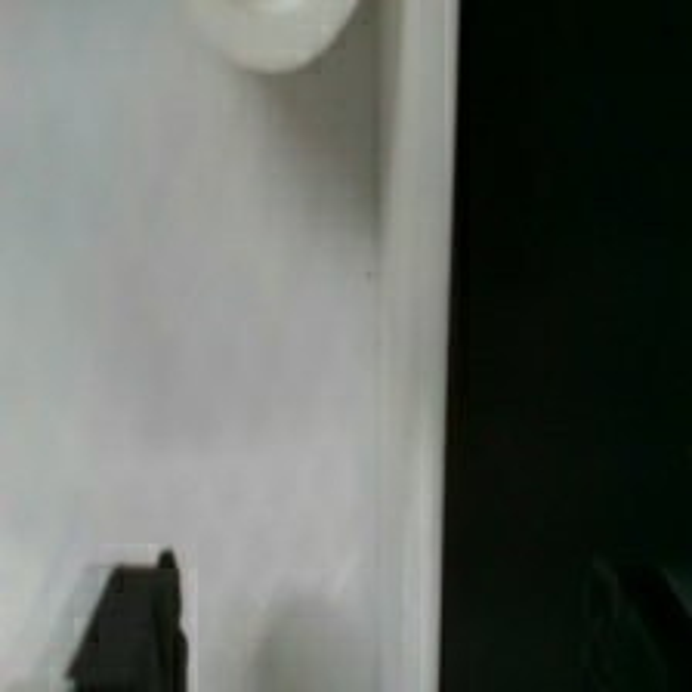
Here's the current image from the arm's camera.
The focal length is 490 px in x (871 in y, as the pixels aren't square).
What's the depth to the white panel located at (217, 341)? 9.7 centimetres
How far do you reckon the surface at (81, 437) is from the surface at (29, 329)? 1.5 centimetres
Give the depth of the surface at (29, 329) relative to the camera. 9.1 centimetres
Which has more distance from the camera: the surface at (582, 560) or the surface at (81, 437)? The surface at (582, 560)
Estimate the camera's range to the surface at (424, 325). 10.3 centimetres
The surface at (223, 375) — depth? 9.8 centimetres
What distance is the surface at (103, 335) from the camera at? 9.4 centimetres
